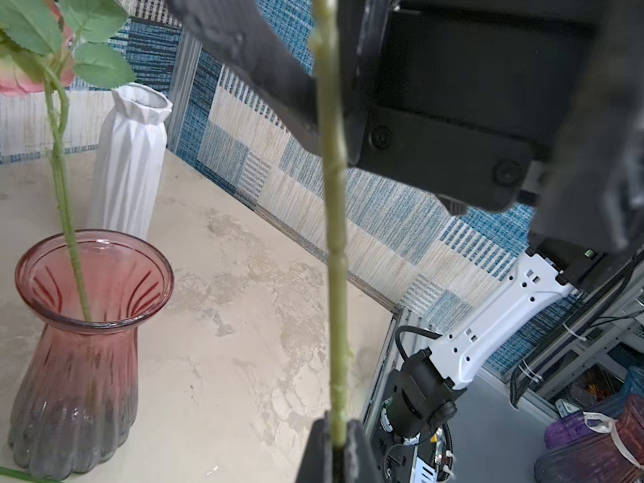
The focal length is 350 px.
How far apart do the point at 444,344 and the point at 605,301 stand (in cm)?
39.6

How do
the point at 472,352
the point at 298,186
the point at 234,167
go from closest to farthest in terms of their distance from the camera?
the point at 472,352, the point at 298,186, the point at 234,167

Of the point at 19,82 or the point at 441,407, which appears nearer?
the point at 19,82

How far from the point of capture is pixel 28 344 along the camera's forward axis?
0.426m

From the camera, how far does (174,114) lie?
0.884 metres

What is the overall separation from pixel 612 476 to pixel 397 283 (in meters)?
0.482

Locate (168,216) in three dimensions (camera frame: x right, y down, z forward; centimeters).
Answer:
(-29.5, -4.6, 70.0)

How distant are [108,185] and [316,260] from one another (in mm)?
433

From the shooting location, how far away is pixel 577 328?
657 mm

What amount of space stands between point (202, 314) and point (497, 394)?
625 millimetres

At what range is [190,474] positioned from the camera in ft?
1.296

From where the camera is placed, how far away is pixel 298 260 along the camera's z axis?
0.780 m

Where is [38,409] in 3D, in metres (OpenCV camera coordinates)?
(-0.241, 0.135, 0.316)

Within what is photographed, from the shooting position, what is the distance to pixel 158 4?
2.349 feet

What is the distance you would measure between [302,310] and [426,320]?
33.3cm

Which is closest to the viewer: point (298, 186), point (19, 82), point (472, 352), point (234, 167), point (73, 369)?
point (19, 82)

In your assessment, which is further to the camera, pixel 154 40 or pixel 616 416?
pixel 154 40

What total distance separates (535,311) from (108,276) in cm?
46.7

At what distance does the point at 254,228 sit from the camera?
79.7 cm

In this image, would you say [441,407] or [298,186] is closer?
[441,407]

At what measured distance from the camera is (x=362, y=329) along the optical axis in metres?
0.703

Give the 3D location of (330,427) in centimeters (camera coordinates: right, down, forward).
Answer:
(0.2, 4.3, 8.6)

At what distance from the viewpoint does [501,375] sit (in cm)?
78.2
